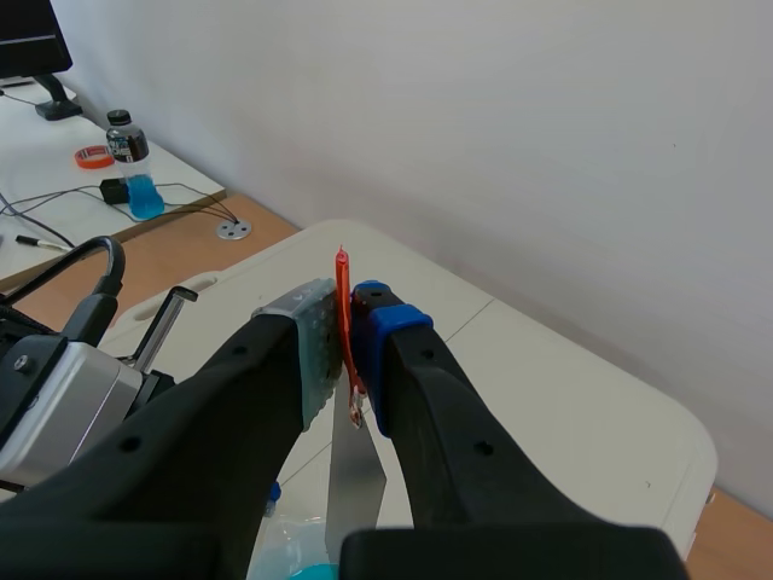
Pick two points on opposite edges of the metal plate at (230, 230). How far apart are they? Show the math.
Real span: about 7.4 cm
Edges: (216, 230), (250, 230)
Span in the image = 250 - 216 = 34 px
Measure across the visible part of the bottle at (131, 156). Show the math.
Real span: about 22.5 cm
Edges: (116, 110), (152, 217)
Span in the image = sqrt((152 - 116)^2 + (217 - 110)^2) = 113 px
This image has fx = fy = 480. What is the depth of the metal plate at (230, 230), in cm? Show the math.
Distance from the camera = focal length * real span / span in the image = 480 * 7.4 / 34 = 104.5 cm
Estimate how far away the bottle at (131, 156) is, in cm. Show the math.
Distance from the camera = focal length * real span / span in the image = 480 * 22.5 / 113 = 95.6 cm
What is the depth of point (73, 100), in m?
1.448
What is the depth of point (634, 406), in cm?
48.8
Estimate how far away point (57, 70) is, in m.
1.188
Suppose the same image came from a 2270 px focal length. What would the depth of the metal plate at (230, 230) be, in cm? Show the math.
Distance from the camera = focal length * real span / span in the image = 2270 * 7.4 / 34 = 494.1 cm
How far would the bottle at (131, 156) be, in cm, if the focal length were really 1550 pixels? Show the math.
Distance from the camera = focal length * real span / span in the image = 1550 * 22.5 / 113 = 308.6 cm
